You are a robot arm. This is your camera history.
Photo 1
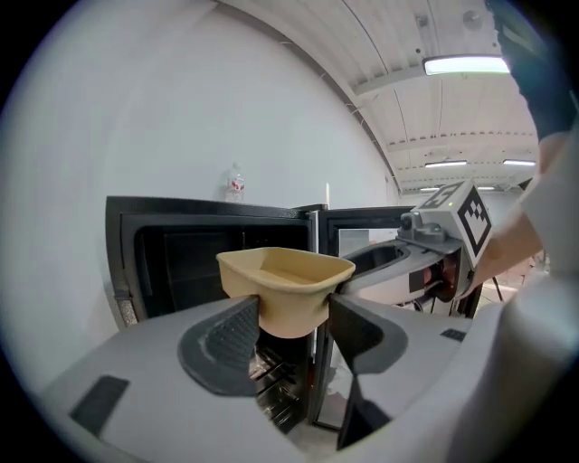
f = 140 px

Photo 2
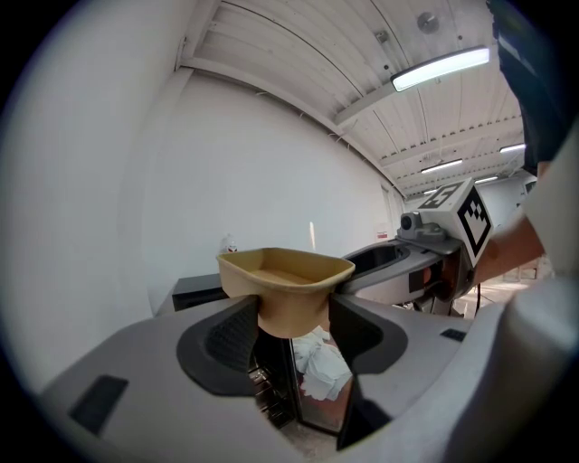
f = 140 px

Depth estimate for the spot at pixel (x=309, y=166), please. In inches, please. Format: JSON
{"value_in": 55}

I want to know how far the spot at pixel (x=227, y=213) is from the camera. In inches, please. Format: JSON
{"value_in": 32}

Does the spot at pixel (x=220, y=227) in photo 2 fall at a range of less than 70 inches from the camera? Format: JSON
{"value": true}

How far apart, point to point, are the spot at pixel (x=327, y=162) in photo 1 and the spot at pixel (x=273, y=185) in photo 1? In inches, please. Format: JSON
{"value_in": 25}

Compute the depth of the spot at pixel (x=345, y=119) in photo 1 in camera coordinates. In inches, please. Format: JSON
{"value_in": 54}

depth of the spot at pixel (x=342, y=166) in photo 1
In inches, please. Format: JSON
{"value_in": 49}

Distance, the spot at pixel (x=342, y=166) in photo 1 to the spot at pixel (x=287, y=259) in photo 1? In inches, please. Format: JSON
{"value_in": 53}

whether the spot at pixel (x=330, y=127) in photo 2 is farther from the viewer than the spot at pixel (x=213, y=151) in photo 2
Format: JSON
{"value": true}

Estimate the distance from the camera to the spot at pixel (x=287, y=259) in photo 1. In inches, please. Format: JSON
{"value_in": 8}

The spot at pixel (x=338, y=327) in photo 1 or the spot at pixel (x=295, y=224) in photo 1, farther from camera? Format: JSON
{"value": "spot at pixel (x=295, y=224) in photo 1"}

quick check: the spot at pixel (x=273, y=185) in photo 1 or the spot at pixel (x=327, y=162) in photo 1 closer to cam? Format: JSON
{"value": "spot at pixel (x=273, y=185) in photo 1"}

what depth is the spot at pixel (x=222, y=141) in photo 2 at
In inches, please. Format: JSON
{"value_in": 32}

